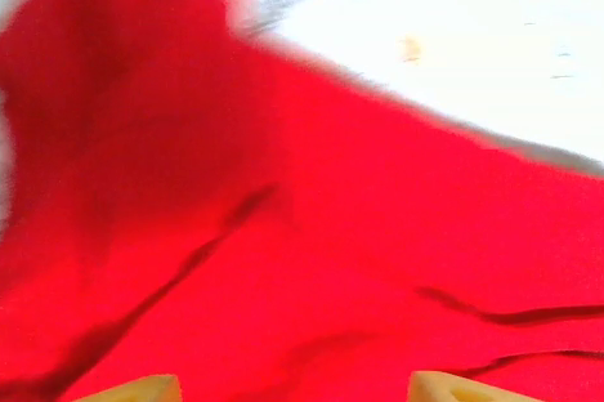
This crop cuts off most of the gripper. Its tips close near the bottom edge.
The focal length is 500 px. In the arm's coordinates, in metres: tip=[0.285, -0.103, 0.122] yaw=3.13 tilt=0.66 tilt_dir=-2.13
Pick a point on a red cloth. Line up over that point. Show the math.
Red cloth: pixel (237, 223)
Spot straight below the gripper: (192, 328)
Gap right in the picture ~ 0.019 m
Gap up in the picture ~ 0.041 m
Picture right, in the arm's axes = (cos(yaw), sin(yaw)) = (cos(3.13), sin(3.13)) = (-1.000, 0.012)
Picture up, in the arm's axes = (-sin(yaw), cos(yaw)) = (-0.012, -1.000)
Move = gap right * picture right + gap up * picture up = 0.019 * (-1.000, 0.012) + 0.041 * (-0.012, -1.000) = (-0.019, -0.041) m
Goal = tip + move = (0.285, -0.103) + (-0.019, -0.041) = (0.266, -0.144) m
Distance to move = sqrt((-0.019)**2 + (-0.041)**2) = 0.045 m
Lined up already (within 0.02 m)? 0.045 >= 0.02, so no
